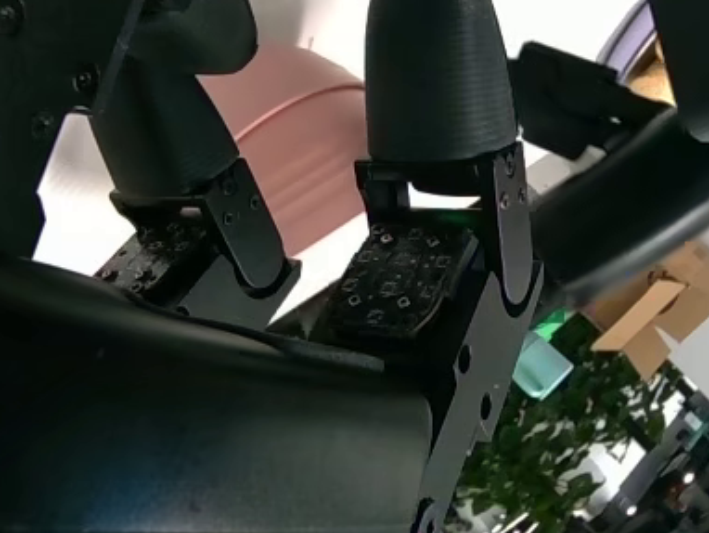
Q: Camera distance of pixel 84,199?
A: 1.1 feet
Q: Please compare pixel 542,459 and pixel 528,361 and say which is nearer to the camera.
A: Pixel 528,361
Q: between pixel 691,106 and pixel 607,515 which is further from camera
A: Pixel 607,515
Q: is pixel 617,413 more distant from the lens than pixel 581,331
(yes/no)
A: Yes
Q: Distance, pixel 691,106 to pixel 542,459?
A: 14.7 feet
Q: Estimate how far pixel 528,361 lies from pixel 84,199 in the physical scene.
A: 2.9 feet
Q: Next, the distance between pixel 581,331 and pixel 607,515.
A: 8.8 feet
